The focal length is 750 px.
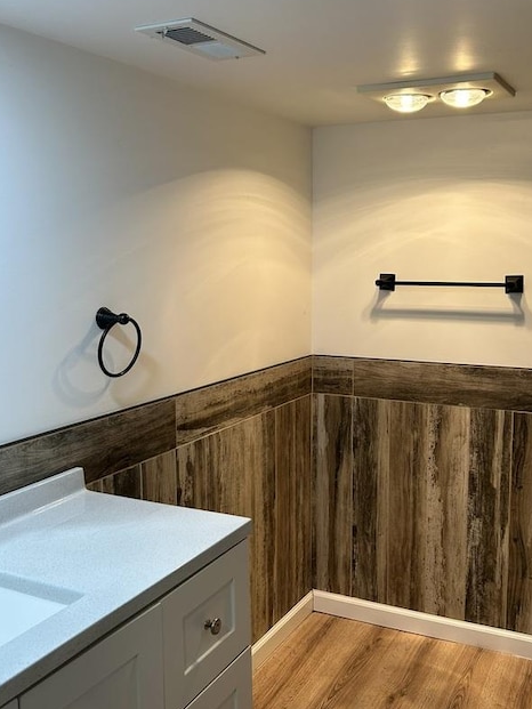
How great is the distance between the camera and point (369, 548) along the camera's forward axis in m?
3.29

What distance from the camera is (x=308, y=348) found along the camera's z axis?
3.31 meters

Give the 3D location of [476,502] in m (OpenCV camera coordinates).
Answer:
(0.87, 0.61, 3.03)

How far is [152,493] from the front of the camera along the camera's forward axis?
2.36 meters

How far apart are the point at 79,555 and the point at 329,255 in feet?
6.29

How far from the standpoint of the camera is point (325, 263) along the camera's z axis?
3.26 metres

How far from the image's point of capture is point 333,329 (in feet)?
10.7

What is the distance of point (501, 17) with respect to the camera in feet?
5.61

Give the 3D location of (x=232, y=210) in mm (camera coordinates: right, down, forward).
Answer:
(-120, -517, 2704)

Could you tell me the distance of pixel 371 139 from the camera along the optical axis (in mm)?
3097

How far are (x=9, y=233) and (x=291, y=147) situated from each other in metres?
1.52

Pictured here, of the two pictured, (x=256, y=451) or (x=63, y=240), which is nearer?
(x=63, y=240)

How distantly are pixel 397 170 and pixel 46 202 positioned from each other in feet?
5.28

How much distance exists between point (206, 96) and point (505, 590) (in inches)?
88.4

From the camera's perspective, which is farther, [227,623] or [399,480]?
[399,480]

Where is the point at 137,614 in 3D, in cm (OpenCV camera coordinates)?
(-25, 52, 149)

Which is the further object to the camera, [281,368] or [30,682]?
[281,368]

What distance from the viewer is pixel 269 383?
9.78 feet

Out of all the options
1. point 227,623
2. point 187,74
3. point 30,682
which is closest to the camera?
point 30,682

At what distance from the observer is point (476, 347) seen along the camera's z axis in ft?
9.80

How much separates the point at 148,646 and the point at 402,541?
189 cm

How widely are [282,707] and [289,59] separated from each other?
7.28 feet

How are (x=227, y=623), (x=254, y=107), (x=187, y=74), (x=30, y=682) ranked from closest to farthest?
(x=30, y=682) < (x=227, y=623) < (x=187, y=74) < (x=254, y=107)
